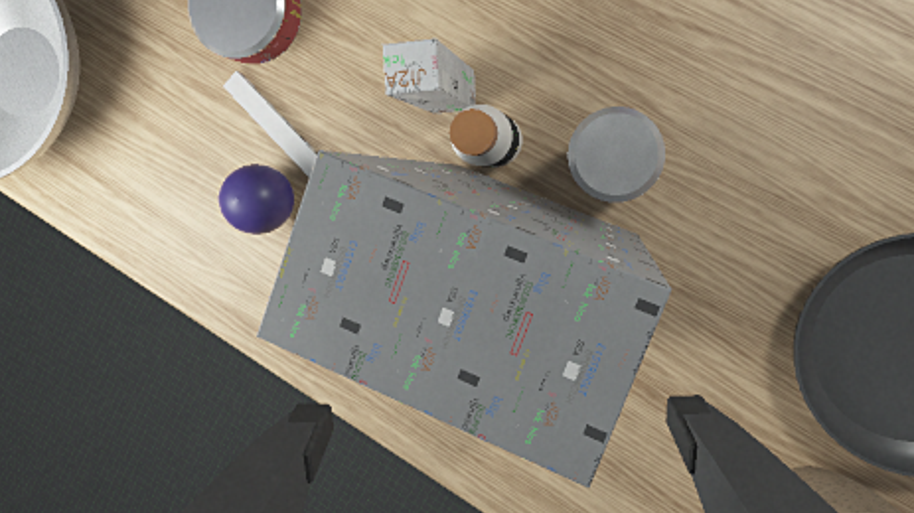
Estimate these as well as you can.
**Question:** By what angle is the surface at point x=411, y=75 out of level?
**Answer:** 0 deg

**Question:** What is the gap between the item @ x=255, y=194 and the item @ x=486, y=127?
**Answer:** 5.7 inches

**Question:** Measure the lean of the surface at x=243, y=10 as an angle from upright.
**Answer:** 90 deg

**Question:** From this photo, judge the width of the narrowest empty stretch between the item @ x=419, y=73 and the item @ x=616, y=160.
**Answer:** 3.4 inches

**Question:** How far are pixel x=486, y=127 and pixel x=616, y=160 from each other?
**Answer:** 3.8 inches

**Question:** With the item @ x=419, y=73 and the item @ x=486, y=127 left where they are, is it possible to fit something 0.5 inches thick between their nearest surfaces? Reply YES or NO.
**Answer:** NO

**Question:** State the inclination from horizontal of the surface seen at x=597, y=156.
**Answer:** 0 deg

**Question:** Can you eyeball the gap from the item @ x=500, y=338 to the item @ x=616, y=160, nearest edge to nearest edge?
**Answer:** 0.7 inches

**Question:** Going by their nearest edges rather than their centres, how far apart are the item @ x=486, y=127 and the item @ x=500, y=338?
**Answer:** 0.3 inches

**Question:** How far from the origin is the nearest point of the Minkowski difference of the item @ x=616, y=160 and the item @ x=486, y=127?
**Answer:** 1.8 inches

